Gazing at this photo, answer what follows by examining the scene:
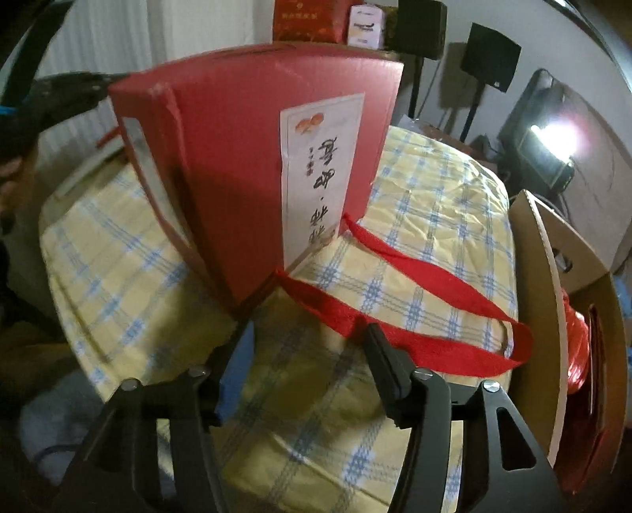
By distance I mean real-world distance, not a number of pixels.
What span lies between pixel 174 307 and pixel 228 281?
0.060 m

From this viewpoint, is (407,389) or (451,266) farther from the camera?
(451,266)

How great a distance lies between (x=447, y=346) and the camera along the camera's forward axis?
120 millimetres

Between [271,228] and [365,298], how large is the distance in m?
0.071

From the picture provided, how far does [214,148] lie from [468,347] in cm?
15.9

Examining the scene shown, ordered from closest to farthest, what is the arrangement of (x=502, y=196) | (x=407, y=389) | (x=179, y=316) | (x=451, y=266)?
(x=407, y=389), (x=179, y=316), (x=451, y=266), (x=502, y=196)

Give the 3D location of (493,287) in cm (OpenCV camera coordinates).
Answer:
(13.7, 1.9, 14.3)

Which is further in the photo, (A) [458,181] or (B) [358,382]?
(A) [458,181]

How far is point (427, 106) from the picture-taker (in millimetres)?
819

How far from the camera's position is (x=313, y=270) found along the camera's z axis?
0.149 m

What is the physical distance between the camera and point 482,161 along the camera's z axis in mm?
565

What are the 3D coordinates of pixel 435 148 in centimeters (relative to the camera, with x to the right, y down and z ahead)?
(16.5, -14.9, 26.3)

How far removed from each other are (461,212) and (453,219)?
0.057 ft

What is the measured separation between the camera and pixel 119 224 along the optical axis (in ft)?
0.555

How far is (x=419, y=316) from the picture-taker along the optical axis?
0.132 metres

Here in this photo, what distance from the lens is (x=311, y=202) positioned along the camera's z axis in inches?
4.44

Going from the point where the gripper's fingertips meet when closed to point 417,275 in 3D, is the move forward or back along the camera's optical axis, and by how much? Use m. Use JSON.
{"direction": "forward", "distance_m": 0.020}

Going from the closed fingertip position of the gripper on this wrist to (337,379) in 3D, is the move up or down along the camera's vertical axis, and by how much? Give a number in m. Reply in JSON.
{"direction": "down", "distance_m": 0.023}

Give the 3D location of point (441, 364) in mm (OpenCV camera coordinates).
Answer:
(75, 59, 115)

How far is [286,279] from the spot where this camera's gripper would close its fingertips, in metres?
0.032

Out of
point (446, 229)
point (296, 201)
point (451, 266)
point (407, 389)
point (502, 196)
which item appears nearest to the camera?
point (407, 389)

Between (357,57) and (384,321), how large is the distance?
132 millimetres

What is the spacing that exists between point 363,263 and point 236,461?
5.35 inches

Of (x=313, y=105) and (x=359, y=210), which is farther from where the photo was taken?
(x=359, y=210)

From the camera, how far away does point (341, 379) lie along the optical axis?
11.2 cm

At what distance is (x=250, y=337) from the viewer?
0.110 m

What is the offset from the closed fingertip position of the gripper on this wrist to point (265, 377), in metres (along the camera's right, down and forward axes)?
(-0.023, 0.022, -0.018)
